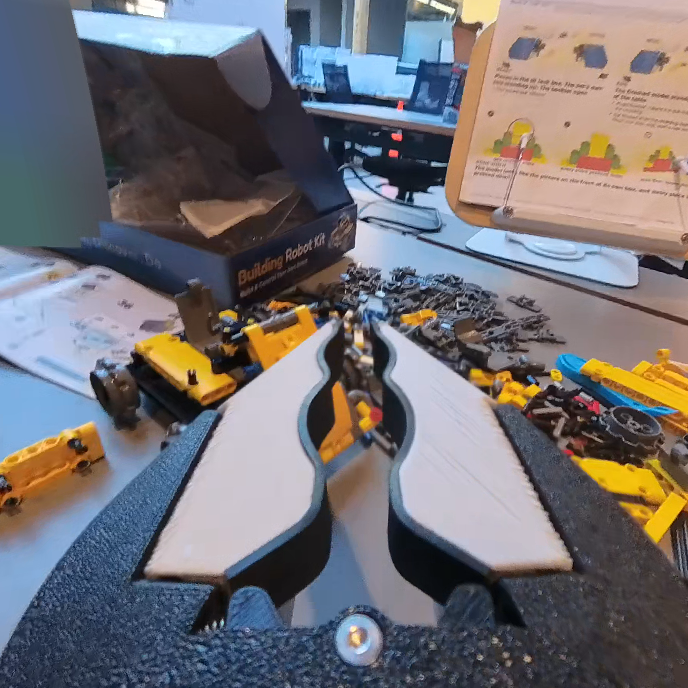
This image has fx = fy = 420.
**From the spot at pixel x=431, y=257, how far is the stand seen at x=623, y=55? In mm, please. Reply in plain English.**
The actual distance between the spot at pixel x=431, y=257 and the stand seen at x=623, y=55 is close to 295 millimeters.

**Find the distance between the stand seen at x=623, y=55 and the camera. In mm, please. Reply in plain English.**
The range from the camera to the stand seen at x=623, y=55 is 478 millimeters.

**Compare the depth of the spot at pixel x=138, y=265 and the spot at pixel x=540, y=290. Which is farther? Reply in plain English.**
Between the spot at pixel x=138, y=265 and the spot at pixel x=540, y=290, the more distant from the lens is the spot at pixel x=540, y=290.

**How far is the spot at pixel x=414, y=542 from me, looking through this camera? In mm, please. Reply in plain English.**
Looking through the camera, the spot at pixel x=414, y=542 is about 68 millimeters away.

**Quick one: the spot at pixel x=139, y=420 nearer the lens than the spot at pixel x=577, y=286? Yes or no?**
yes

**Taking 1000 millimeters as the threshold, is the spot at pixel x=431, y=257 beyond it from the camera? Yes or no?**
no

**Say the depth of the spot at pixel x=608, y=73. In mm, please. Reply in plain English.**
In this image, the depth of the spot at pixel x=608, y=73 is roughly 479 millimeters.

